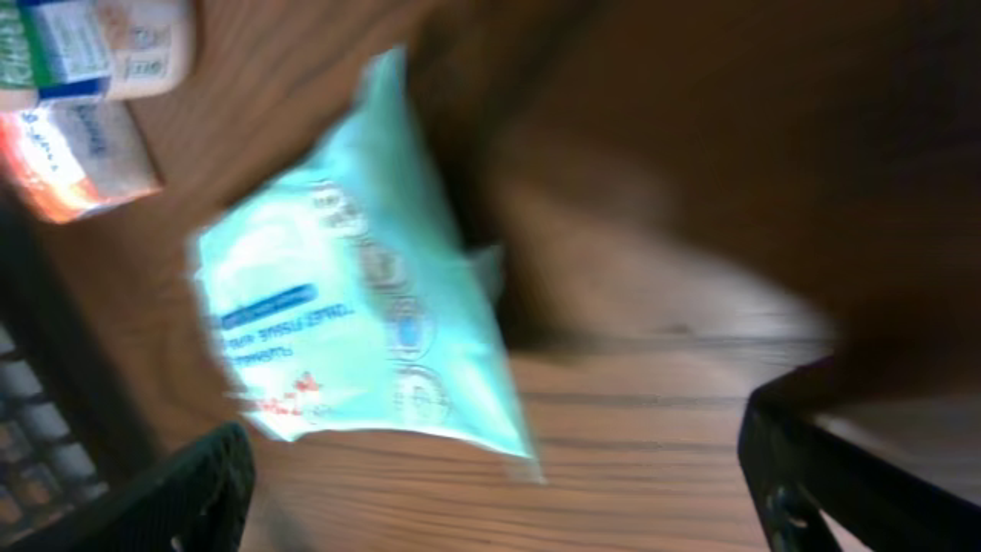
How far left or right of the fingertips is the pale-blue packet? The lateral move that lines the hand up with the pale-blue packet is 3.4 centimeters left.
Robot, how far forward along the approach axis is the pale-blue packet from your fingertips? The gripper's remaining advance to be level with the pale-blue packet is 3.6 centimeters.
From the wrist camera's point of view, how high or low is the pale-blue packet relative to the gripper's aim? In end-effector coordinates, the vertical delta from the gripper's pointing axis to the pale-blue packet is 1.4 centimeters up.
